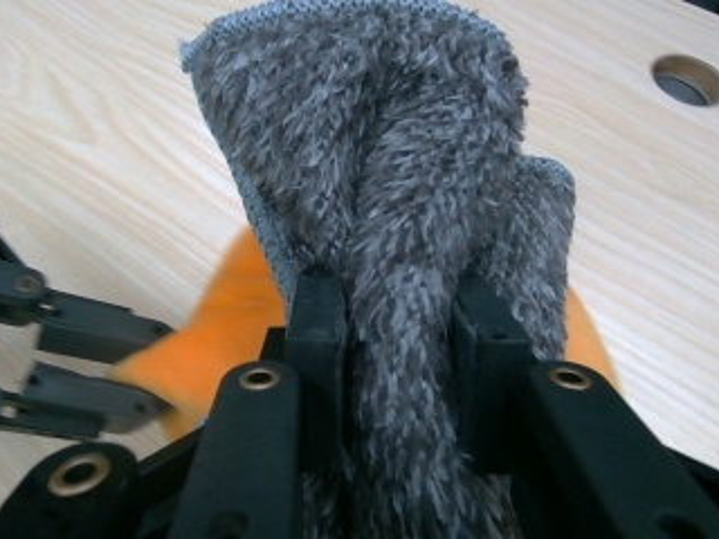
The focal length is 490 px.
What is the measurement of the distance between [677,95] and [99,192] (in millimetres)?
359

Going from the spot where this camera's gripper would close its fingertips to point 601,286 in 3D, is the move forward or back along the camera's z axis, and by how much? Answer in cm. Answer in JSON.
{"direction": "forward", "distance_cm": 13.4}

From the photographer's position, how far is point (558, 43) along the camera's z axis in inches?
13.19

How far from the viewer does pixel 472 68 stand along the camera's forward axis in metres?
0.099

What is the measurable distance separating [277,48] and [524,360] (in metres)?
0.074

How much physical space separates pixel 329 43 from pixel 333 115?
0.015 meters

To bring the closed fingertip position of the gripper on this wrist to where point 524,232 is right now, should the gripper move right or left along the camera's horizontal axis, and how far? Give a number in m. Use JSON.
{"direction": "right", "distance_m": 0.034}

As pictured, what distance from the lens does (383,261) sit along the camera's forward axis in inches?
3.48

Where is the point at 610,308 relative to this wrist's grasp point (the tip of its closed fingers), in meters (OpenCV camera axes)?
(0.117, 0.013, 0.128)

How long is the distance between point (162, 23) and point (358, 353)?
32.1 cm

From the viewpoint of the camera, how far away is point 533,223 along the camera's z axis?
120 millimetres

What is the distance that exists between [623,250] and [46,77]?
34.6 cm

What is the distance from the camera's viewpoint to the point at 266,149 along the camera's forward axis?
0.309 ft

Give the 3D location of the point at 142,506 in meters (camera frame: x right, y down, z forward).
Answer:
(-0.027, 0.030, 0.061)

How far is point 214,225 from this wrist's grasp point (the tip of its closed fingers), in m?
0.158

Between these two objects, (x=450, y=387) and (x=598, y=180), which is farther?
(x=598, y=180)

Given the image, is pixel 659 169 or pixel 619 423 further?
pixel 659 169

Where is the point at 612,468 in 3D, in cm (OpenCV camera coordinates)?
(2.8, 2.2, 5.4)

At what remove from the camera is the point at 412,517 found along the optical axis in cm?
7.4

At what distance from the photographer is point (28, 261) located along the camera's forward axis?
23.0cm

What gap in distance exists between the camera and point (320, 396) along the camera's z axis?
7.5cm

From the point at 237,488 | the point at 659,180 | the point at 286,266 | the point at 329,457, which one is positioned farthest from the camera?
the point at 659,180

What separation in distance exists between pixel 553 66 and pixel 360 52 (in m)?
0.276

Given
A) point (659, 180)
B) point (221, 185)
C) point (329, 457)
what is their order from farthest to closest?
point (659, 180)
point (221, 185)
point (329, 457)

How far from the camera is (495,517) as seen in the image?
0.253 feet

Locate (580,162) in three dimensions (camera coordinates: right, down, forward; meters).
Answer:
(0.127, -0.062, 0.285)
